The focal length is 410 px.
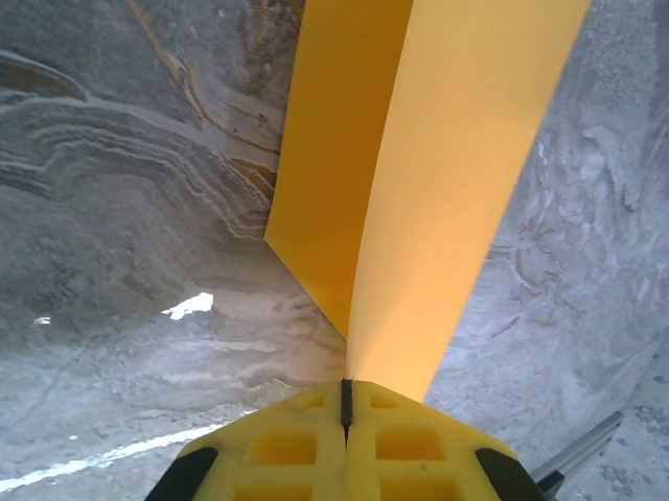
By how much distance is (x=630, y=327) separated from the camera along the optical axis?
40.2 centimetres

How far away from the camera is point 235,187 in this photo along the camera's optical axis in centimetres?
9.6

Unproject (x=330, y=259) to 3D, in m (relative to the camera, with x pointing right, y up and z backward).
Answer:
(-0.002, -0.002, -0.085)

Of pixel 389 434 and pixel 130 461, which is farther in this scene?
pixel 130 461

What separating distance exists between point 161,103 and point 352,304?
55 millimetres

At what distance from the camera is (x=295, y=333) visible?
0.127m

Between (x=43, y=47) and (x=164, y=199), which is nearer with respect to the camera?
(x=43, y=47)

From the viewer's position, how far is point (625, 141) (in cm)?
21.6

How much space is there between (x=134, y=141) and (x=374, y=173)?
0.155 feet

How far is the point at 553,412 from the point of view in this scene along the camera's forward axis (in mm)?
358

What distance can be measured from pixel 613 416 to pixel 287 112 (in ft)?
2.163

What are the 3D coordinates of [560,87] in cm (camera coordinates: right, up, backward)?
(8.7, 6.4, -15.9)

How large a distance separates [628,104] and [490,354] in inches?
5.68

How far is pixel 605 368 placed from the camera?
41.1 cm

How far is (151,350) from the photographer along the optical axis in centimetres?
10.0

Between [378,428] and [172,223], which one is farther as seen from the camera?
[172,223]

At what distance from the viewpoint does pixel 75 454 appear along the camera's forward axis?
0.099 metres

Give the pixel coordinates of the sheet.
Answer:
(460,157)
